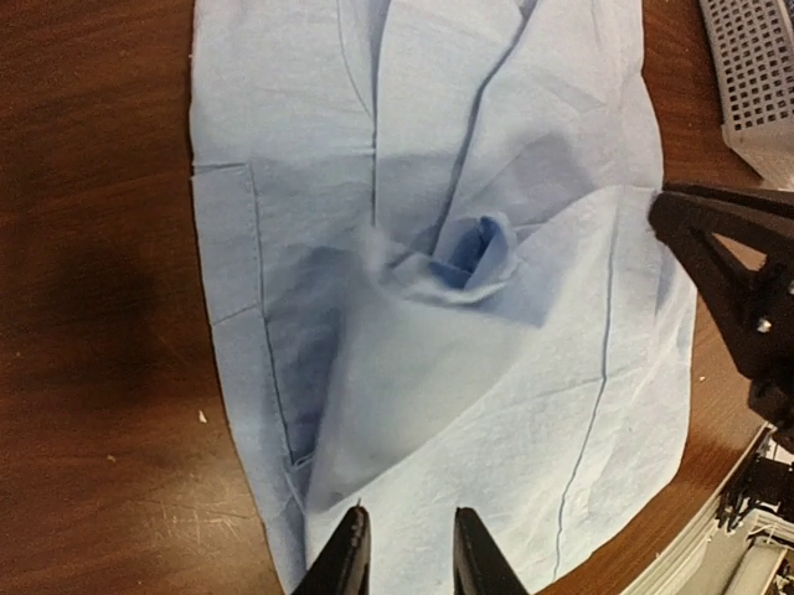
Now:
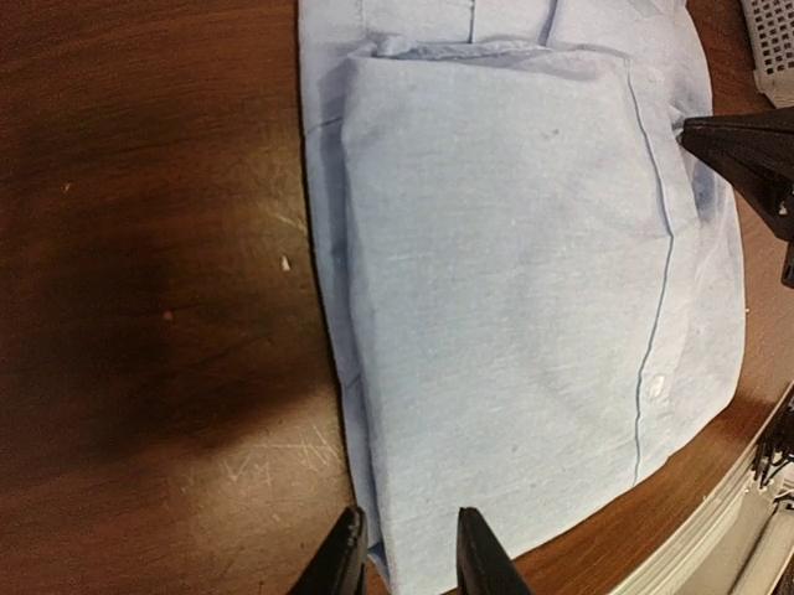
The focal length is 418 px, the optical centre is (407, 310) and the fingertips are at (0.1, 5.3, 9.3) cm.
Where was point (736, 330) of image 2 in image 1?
[676, 416]
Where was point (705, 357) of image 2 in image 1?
[637, 452]
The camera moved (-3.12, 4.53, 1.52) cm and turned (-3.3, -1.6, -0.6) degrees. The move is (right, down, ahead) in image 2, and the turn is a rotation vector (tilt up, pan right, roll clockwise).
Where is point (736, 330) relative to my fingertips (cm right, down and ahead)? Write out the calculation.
Same point in image 1: (676, 416)
Lens distortion: too large to triangulate
Depth by eye ≈ 21.8 cm
Right of the camera ≈ 21.8 cm
Down from the camera ≈ 1.3 cm
From the fingertips = (right, down, depth) − fingertips = (21.8, 1.3, 21.8) − (0.1, 5.3, 9.3) = (21.7, -4.0, 12.5) cm
Is that point where the fingertips would close? no
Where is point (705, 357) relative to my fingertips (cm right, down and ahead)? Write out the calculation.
Same point in image 1: (637, 452)
Lens distortion: too large to triangulate
Depth by eye ≈ 20.5 cm
Right of the camera ≈ 17.8 cm
Down from the camera ≈ 2.8 cm
From the fingertips = (right, down, depth) − fingertips = (17.8, 2.8, 20.5) − (0.1, 5.3, 9.3) = (17.7, -2.5, 11.2) cm
Is that point where the fingertips would close? no
